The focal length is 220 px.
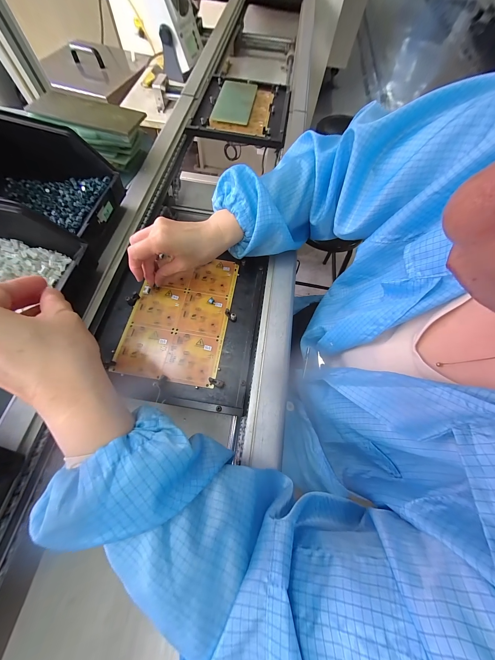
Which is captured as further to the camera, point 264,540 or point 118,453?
point 264,540

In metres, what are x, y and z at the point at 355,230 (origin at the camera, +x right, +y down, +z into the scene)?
(0.141, -0.131, 0.285)

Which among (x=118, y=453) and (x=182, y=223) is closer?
(x=118, y=453)

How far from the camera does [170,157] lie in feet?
1.536

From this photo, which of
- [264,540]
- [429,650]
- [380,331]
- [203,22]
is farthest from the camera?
[203,22]

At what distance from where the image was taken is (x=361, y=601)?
4.95 inches

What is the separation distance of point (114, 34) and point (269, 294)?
159.9 cm

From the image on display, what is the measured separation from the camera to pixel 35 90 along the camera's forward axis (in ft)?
1.379

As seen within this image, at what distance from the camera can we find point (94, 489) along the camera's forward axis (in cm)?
12.0

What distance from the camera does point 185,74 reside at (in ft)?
2.642

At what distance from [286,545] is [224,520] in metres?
0.046

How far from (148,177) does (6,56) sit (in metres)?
0.299

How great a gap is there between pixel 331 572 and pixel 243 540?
0.197 feet

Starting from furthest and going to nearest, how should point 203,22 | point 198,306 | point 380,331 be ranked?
point 203,22 → point 198,306 → point 380,331

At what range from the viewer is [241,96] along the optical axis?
1.839 ft

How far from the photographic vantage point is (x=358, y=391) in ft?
0.679

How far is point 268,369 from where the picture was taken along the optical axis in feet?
0.969

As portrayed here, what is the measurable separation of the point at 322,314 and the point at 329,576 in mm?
285

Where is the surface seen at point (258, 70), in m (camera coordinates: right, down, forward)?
(0.046, -1.140, 0.955)

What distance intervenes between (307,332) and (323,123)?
4.484 ft

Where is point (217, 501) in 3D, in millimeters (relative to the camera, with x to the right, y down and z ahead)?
(-24, 133, 166)

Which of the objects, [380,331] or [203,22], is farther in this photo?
[203,22]

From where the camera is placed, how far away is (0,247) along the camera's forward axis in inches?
11.22
